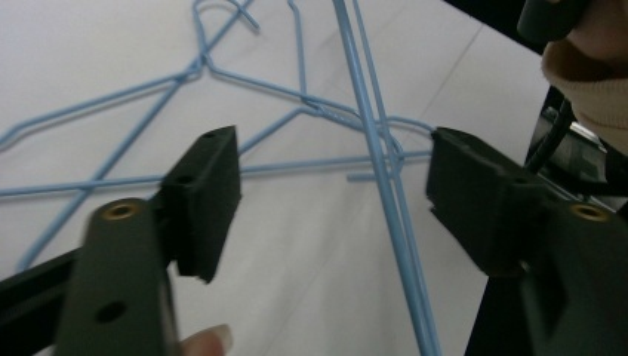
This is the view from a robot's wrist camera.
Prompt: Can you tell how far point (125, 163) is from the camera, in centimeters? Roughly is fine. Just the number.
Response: 22

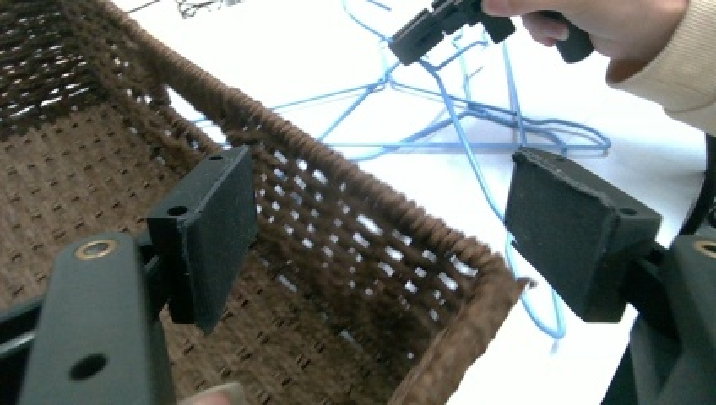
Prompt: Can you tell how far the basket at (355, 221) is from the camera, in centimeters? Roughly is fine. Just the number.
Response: 15

